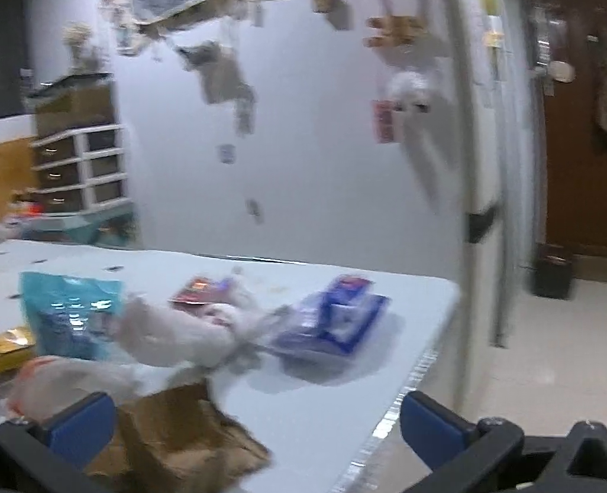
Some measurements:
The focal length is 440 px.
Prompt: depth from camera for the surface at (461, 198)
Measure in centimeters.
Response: 98.8 centimeters.

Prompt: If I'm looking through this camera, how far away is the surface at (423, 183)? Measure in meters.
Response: Roughly 1.024 meters.

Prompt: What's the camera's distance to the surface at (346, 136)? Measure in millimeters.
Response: Approximately 1087 millimeters.

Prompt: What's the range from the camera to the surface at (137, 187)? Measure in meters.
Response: It's roughly 1.540 meters from the lens.

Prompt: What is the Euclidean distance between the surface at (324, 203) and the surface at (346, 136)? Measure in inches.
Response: Approximately 7.6 inches.

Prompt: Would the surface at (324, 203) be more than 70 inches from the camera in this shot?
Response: Nope.

